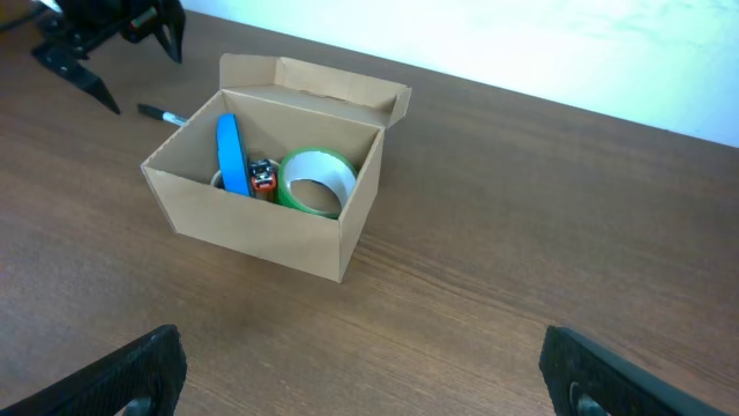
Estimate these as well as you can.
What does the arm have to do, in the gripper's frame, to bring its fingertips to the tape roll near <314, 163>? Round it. It's 6 centimeters to the left, 6 centimeters down and 33 centimeters forward in the gripper's frame.
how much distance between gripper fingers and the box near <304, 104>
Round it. The fingertips are 38 centimeters from the box.
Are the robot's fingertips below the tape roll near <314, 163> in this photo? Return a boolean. True.
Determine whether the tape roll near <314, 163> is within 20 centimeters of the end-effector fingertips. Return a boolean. False
